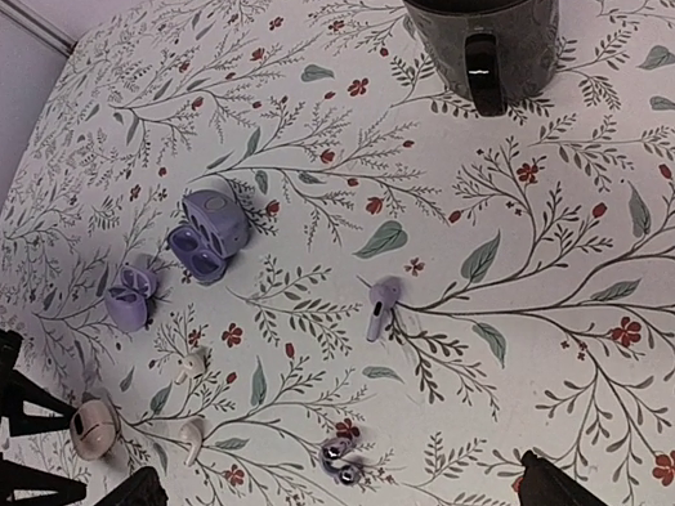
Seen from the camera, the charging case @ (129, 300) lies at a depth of 322 millimetres.
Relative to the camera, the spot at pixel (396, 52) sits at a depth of 307 millimetres.
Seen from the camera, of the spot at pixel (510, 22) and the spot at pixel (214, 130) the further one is the spot at pixel (214, 130).
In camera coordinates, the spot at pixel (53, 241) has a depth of 448 millimetres.
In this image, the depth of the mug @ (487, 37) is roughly 185 millimetres.
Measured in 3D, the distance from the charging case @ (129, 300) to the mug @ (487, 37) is 307 millimetres.
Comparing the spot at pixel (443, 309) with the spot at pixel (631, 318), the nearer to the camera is the spot at pixel (631, 318).
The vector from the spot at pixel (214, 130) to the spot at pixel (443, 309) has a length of 253 millimetres.
